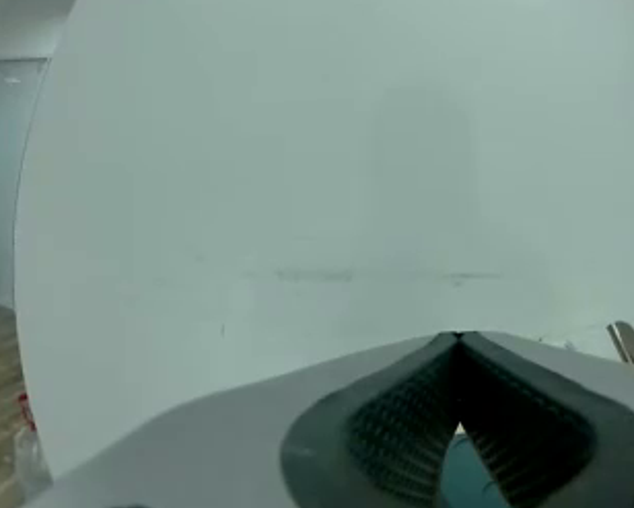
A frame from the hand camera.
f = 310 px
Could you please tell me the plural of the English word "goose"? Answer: Geese
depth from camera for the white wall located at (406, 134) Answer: It's about 58.0 cm away.
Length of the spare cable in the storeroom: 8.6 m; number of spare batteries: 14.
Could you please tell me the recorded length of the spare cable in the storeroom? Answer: 8.6 m
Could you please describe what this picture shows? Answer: A dark gripper with textured inner surfaces is in front of a large, plain pale wall with faint scuff marks, with a strip of brown floor visible at the left.
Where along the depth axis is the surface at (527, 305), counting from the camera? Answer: Its depth is about 58.9 cm.
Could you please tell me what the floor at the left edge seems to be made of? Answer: Wood or wood-look planks
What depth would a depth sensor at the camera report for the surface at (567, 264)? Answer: 57.2 cm, roughly.
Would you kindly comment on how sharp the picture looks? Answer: The picture looks rather soft and slightly blurry, with little fine detail.
